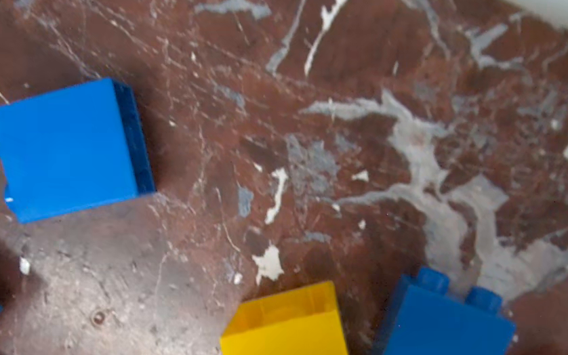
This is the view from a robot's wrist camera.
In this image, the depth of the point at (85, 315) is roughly 0.149 m.
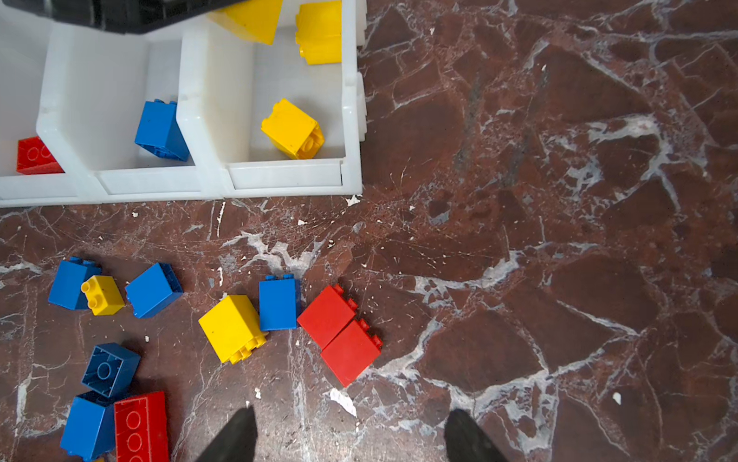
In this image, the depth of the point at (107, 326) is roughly 0.280 m.
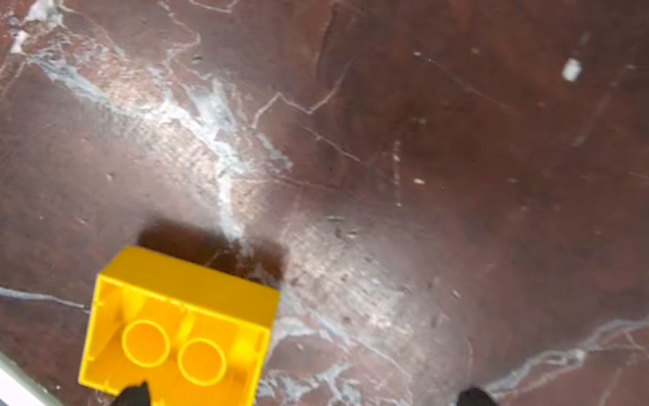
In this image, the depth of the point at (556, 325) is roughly 0.162 m.
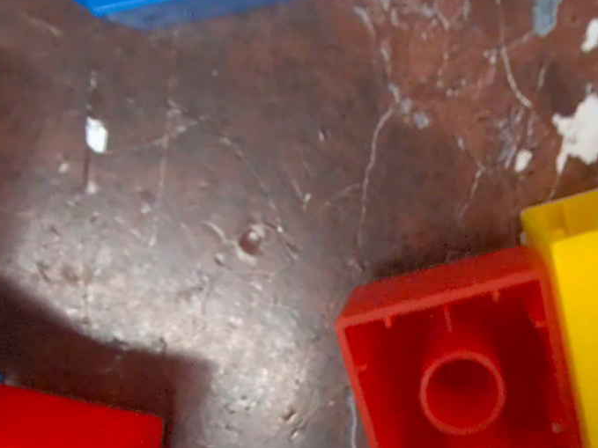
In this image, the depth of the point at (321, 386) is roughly 0.115 m.
